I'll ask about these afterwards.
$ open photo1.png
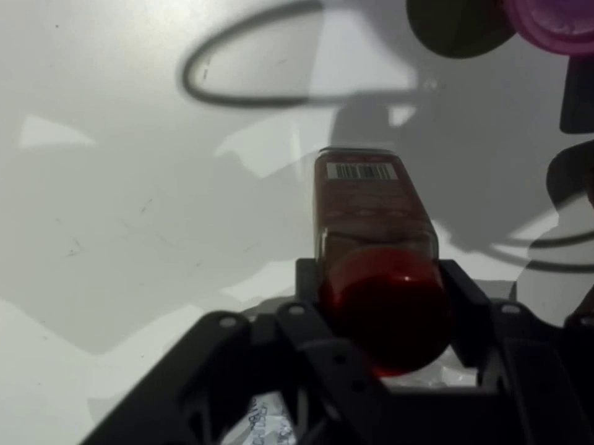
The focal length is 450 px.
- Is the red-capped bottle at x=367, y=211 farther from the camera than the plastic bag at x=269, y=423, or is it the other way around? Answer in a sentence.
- Between the red-capped bottle at x=367, y=211 and the plastic bag at x=269, y=423, the greater distance from the camera belongs to the plastic bag.
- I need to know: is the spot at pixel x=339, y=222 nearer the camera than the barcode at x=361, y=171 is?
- Yep.
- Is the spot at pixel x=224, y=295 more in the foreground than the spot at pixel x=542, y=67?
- Nope.
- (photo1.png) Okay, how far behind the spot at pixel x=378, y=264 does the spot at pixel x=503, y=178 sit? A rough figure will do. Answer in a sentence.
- The difference in camera distance, the spot at pixel x=503, y=178 minus the spot at pixel x=378, y=264, is 0.10m.
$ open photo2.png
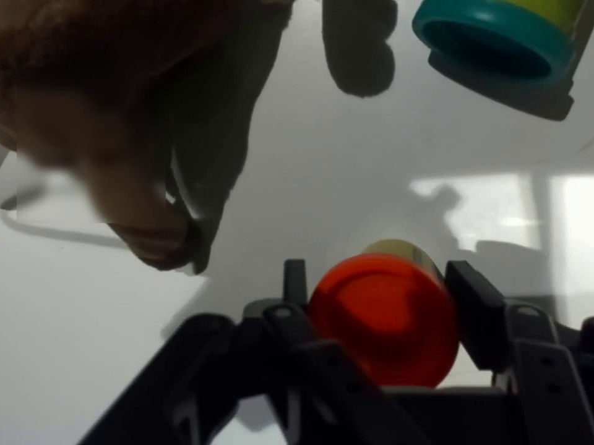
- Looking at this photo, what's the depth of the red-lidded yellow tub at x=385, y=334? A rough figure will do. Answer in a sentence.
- The camera sees the red-lidded yellow tub at x=385, y=334 at a depth of 0.14m.
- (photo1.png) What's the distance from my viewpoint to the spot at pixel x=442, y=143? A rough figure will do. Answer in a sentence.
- The depth of the spot at pixel x=442, y=143 is 0.22m.
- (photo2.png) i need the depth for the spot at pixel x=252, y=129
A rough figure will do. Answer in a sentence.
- The estimated depth of the spot at pixel x=252, y=129 from the camera is 0.21m.
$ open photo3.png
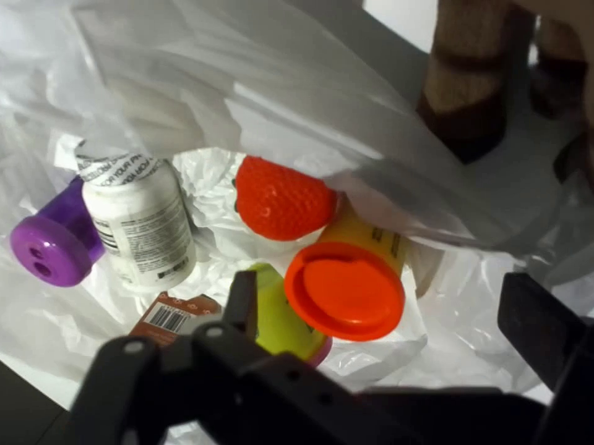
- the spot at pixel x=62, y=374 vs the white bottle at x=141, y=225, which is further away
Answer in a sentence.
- Seen from the camera, of the spot at pixel x=62, y=374 and the white bottle at x=141, y=225 the further one is the spot at pixel x=62, y=374.
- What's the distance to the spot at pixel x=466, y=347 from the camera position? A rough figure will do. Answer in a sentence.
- The camera sees the spot at pixel x=466, y=347 at a depth of 0.19m.
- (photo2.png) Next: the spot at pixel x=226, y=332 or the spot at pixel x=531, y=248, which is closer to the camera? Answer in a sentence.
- The nearer to the camera, of the spot at pixel x=226, y=332 and the spot at pixel x=531, y=248, is the spot at pixel x=226, y=332.
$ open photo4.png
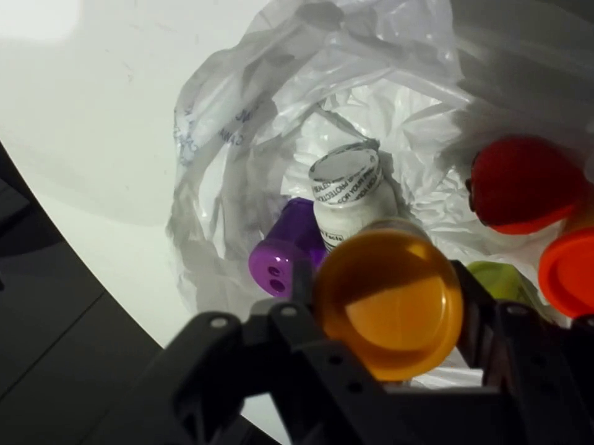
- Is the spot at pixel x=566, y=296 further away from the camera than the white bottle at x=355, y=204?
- Nope.
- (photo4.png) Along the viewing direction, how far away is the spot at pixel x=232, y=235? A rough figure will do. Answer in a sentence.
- The distance between the camera and the spot at pixel x=232, y=235 comes out to 0.28m.
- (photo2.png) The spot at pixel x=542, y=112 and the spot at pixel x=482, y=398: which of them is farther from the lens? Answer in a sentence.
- Of the spot at pixel x=542, y=112 and the spot at pixel x=482, y=398, the one with the larger depth is the spot at pixel x=542, y=112.
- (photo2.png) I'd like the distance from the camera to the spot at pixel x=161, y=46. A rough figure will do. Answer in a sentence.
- Measured from the camera, the spot at pixel x=161, y=46 is 0.16m away.
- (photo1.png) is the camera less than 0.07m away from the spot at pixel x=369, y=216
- Nope.
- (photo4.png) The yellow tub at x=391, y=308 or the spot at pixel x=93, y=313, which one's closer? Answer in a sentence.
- Measured from the camera, the closer of the spot at pixel x=93, y=313 and the yellow tub at x=391, y=308 is the yellow tub at x=391, y=308.
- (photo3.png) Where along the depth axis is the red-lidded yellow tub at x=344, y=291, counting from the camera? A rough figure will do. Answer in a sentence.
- The red-lidded yellow tub at x=344, y=291 lies at roughly 0.19m from the camera.
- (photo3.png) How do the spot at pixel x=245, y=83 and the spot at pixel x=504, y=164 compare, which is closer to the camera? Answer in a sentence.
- Of the spot at pixel x=245, y=83 and the spot at pixel x=504, y=164, the shallower in depth is the spot at pixel x=245, y=83.
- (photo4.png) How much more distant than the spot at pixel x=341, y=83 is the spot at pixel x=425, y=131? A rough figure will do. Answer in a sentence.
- Subtracting the depth of the spot at pixel x=341, y=83 from that of the spot at pixel x=425, y=131 gives 0.03m.
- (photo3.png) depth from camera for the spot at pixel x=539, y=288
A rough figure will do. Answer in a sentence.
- The spot at pixel x=539, y=288 appears at a camera distance of 0.14m.
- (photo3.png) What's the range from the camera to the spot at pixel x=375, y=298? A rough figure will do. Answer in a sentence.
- Seen from the camera, the spot at pixel x=375, y=298 lies at a depth of 0.18m.
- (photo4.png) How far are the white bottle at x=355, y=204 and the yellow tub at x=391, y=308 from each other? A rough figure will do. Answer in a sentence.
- Measured in 3D, the distance from the white bottle at x=355, y=204 to the yellow tub at x=391, y=308 is 0.09m.
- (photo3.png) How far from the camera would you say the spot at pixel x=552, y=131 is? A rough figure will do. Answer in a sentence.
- The spot at pixel x=552, y=131 appears at a camera distance of 0.17m.
